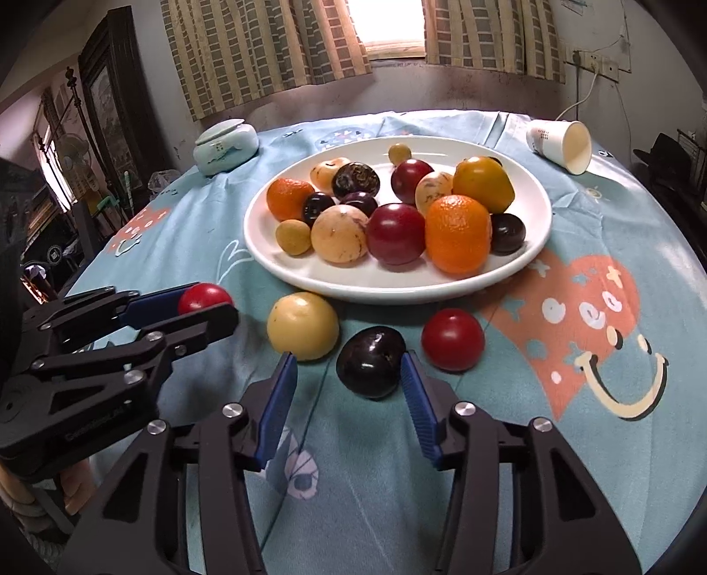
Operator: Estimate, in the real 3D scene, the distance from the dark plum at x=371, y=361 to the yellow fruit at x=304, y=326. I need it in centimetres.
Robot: 3.7 cm
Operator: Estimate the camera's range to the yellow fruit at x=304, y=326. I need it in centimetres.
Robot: 13.0 cm
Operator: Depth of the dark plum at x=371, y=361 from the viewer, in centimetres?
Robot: 11.7 cm
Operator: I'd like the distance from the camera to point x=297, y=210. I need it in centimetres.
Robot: 21.9 cm
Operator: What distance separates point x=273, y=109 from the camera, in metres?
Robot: 0.960 m
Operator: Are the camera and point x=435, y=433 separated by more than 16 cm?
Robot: No
